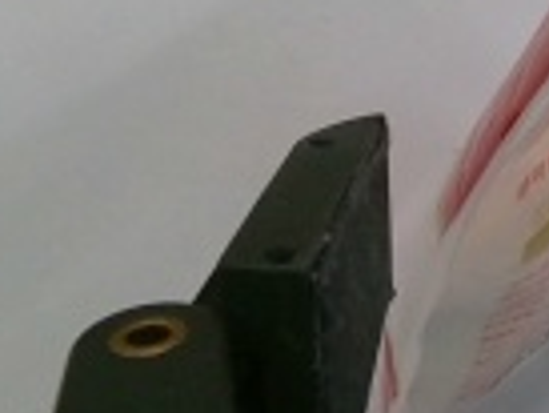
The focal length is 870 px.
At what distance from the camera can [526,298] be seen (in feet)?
0.494

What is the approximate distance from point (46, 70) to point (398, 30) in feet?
0.370

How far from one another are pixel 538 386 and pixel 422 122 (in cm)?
9.4

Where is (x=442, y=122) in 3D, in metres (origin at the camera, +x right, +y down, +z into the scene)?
(0.055, -0.028, 0.283)

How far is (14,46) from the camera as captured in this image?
0.987ft

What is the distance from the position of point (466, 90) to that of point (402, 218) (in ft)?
0.177

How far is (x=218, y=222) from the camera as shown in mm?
269

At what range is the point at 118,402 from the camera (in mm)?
70

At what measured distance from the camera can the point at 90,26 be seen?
30.4 cm

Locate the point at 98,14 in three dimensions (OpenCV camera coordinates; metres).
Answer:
(-0.055, -0.063, 0.306)

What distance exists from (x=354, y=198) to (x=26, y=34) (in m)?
0.234

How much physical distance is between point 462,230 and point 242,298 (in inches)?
1.65

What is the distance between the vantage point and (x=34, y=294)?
0.861 ft

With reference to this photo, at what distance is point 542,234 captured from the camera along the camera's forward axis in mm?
130

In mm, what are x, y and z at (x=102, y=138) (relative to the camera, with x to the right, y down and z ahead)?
(-49, -21, 284)

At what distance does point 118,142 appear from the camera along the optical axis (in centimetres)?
28.3

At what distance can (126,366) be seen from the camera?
74mm
